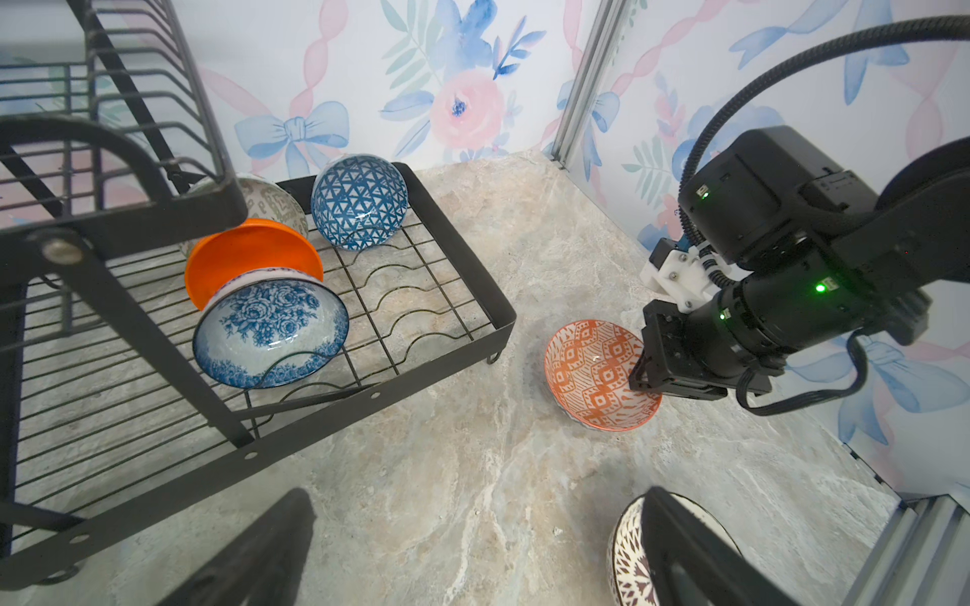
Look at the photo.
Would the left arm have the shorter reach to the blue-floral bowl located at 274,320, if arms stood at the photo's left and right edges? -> yes
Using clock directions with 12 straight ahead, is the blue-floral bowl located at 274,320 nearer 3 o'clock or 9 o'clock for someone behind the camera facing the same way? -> 9 o'clock
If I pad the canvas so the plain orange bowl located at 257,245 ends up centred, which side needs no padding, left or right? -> right
